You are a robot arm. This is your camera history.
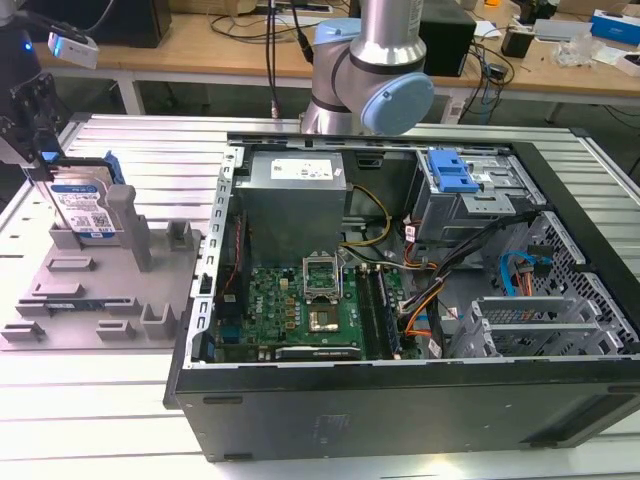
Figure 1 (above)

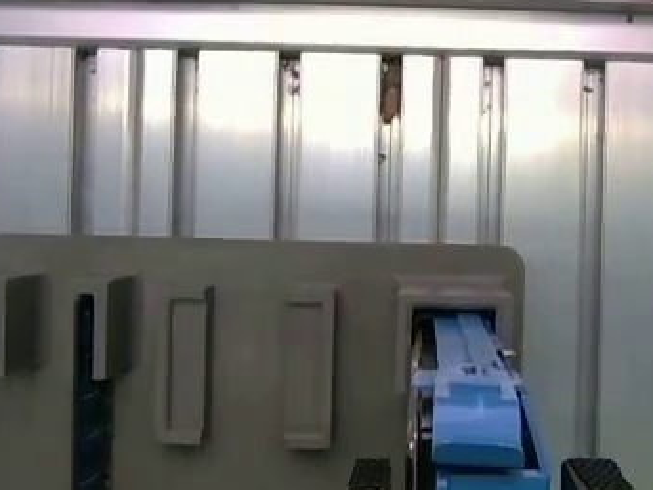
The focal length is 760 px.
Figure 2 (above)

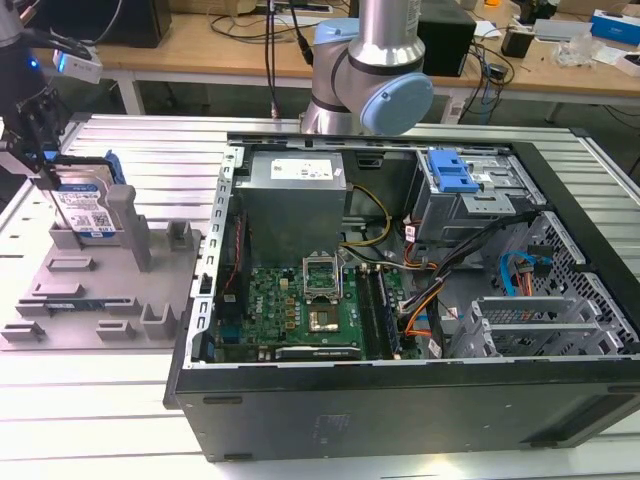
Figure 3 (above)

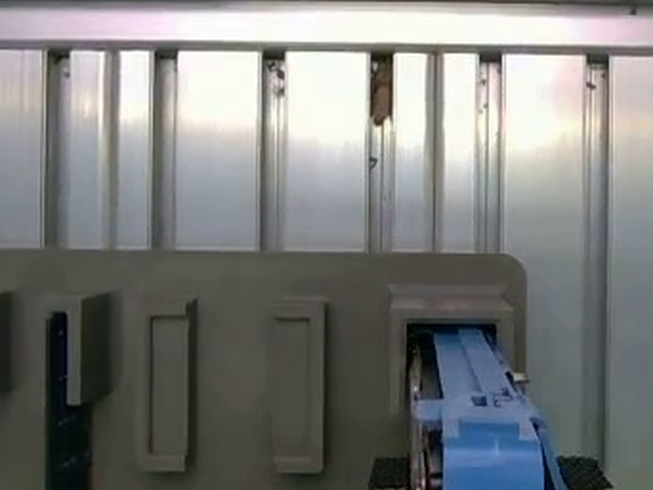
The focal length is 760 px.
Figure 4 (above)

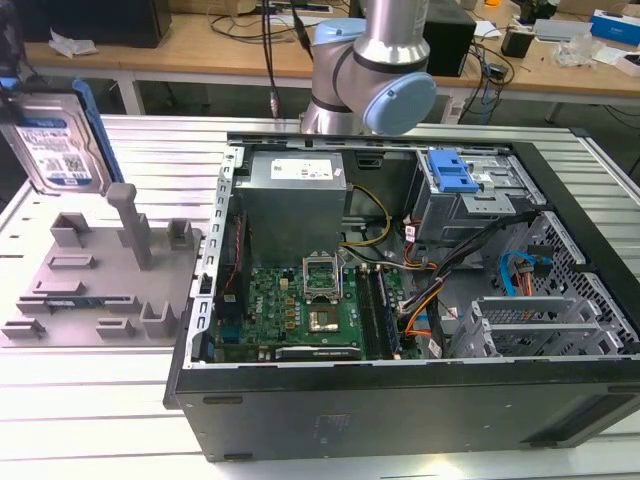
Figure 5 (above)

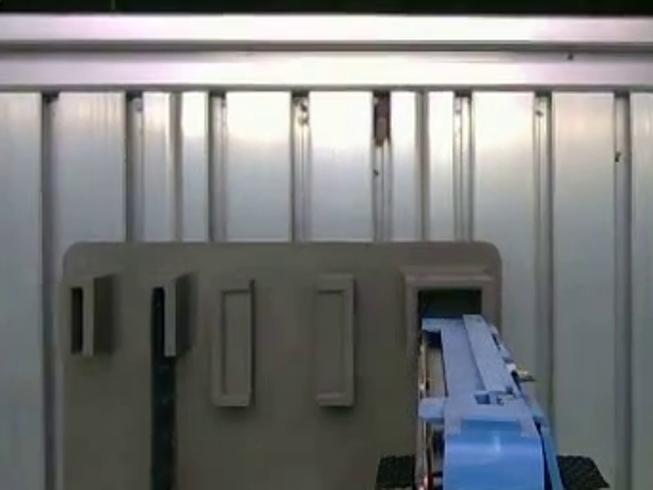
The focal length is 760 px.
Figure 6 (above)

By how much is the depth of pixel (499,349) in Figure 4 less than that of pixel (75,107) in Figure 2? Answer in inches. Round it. 4in
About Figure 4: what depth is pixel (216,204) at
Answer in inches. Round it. 11in
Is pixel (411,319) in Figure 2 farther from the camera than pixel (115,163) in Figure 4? No
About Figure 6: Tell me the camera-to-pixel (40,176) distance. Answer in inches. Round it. 15in
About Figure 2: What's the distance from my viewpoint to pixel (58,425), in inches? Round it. 12in
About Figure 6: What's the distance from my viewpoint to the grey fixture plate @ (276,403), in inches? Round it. 15in
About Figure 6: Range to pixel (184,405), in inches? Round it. 15in
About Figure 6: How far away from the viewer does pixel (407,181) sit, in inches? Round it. 15in
